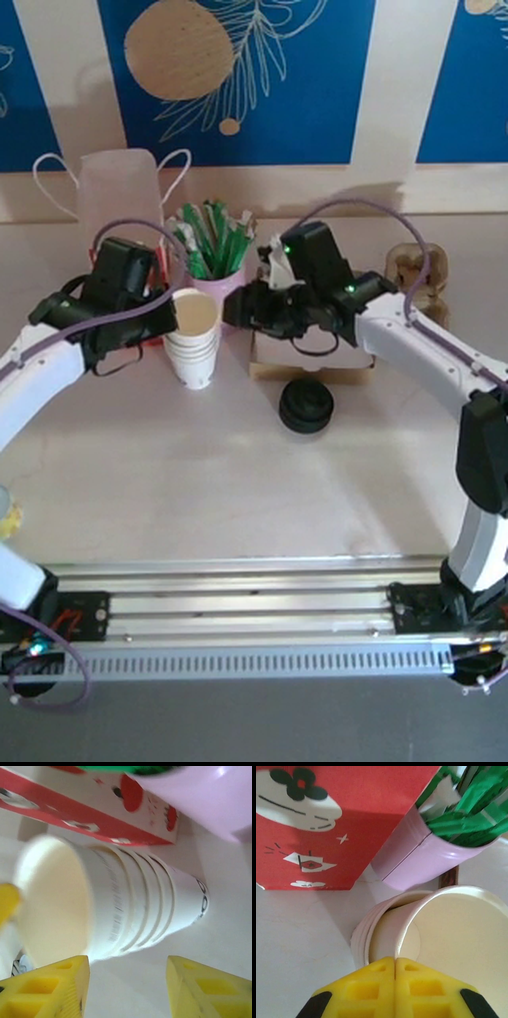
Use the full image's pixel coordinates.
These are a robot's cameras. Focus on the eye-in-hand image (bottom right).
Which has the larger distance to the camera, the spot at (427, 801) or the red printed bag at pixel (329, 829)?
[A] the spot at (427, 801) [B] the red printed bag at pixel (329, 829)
[A] the spot at (427, 801)
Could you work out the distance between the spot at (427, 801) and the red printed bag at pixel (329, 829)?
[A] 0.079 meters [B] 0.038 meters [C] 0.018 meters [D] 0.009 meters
[A] 0.079 meters
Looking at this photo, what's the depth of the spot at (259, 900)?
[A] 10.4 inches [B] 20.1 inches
[A] 10.4 inches
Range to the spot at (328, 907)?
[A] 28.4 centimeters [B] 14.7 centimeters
[A] 28.4 centimeters
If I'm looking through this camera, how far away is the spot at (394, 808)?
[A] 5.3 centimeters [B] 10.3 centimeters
[B] 10.3 centimeters
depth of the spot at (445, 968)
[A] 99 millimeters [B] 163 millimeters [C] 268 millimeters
[B] 163 millimeters
